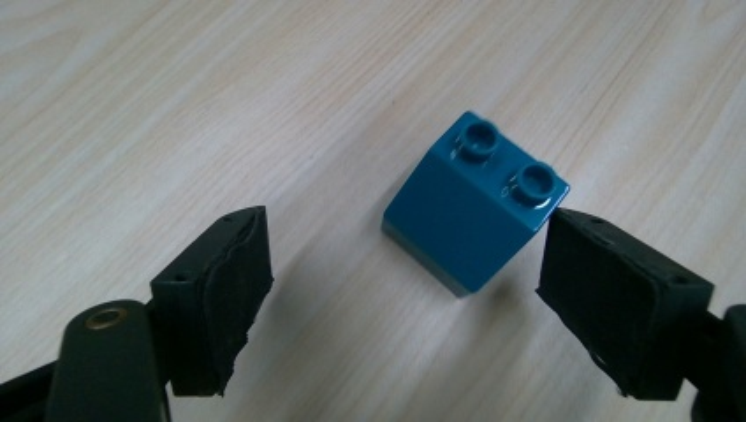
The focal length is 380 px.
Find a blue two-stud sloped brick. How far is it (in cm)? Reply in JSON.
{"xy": [481, 196], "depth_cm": 9.4}
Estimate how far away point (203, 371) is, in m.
0.066
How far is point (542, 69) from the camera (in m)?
0.138
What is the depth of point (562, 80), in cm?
13.7
